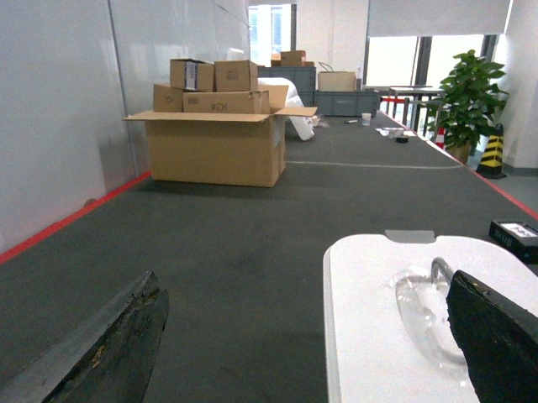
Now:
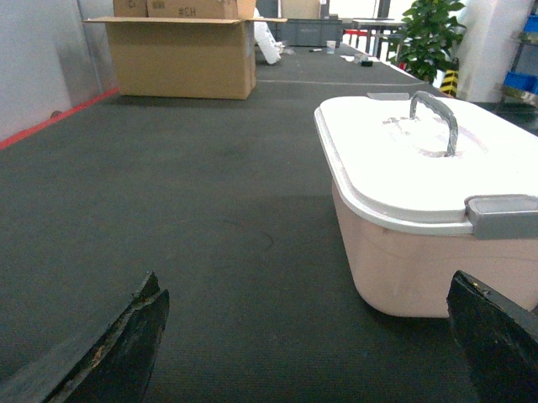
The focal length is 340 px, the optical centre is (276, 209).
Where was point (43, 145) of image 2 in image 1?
[66, 244]
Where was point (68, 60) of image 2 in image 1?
[108, 150]
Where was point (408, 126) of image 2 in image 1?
[425, 296]
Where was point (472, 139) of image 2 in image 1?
hidden
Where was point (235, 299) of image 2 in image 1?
out of view
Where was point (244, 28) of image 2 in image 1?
[272, 121]
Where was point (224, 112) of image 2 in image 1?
[249, 204]
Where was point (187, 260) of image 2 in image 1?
out of view
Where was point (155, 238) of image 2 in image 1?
hidden
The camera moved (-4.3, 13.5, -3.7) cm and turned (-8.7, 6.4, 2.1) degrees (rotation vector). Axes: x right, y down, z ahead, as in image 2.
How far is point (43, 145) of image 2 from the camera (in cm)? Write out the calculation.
Match in image 1: (66, 244)
Lens distortion: small
Without the rotation = (66, 244) rotated by (8.7, -6.4, -2.1) degrees = (12, 202)
Parallax in y = 202 - 145 = 57 px
Pixels from centre = 202 - 209 = -7 px
Depth = (focal length · move down - pixels from centre · move ahead) / parallax = (340 · 13.5 - (-7) · (-3.7)) / 57 = (4590 - 25.9) / 57 = 4564.1 / 57 = 80.1 cm
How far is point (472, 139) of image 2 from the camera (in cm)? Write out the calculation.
Match in image 1: hidden, so can't triangulate
Estimated depth ≈ 37.5 cm
